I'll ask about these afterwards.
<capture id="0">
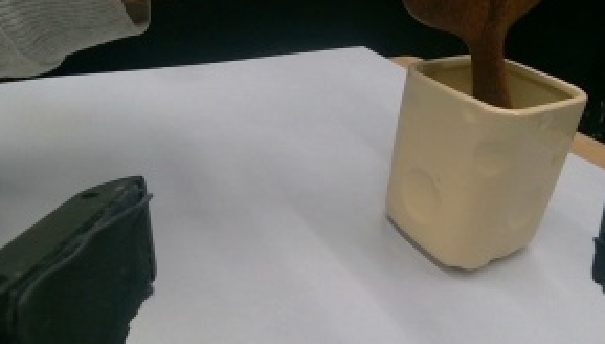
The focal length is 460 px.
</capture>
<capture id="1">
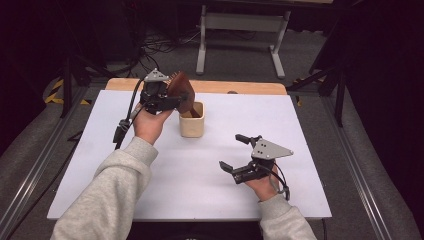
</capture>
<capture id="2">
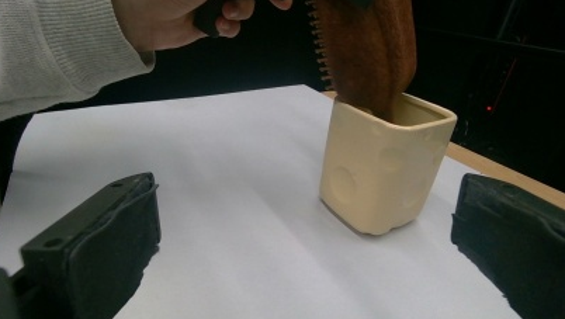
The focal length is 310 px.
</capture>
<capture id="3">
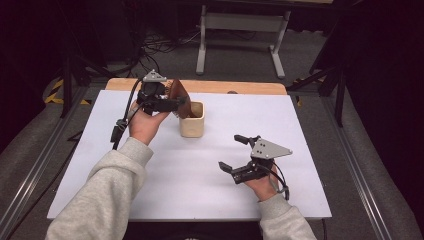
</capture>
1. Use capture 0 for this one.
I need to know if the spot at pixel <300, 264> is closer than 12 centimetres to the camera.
no
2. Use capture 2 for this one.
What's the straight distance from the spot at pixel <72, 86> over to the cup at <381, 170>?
25.5 centimetres
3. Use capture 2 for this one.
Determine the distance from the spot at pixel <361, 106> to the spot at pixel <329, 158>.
5.5 centimetres
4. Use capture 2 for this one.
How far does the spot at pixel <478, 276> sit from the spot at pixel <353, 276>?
10.4 centimetres
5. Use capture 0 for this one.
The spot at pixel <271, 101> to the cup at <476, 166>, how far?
28.8 centimetres
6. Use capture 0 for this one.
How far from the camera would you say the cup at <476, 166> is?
23.2 centimetres
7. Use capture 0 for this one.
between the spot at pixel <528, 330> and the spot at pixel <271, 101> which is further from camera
the spot at pixel <271, 101>
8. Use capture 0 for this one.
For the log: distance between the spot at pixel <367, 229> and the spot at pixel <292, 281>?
7.1 centimetres
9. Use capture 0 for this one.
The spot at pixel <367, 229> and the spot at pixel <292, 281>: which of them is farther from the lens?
the spot at pixel <367, 229>
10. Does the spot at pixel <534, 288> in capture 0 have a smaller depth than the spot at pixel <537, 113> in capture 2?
yes
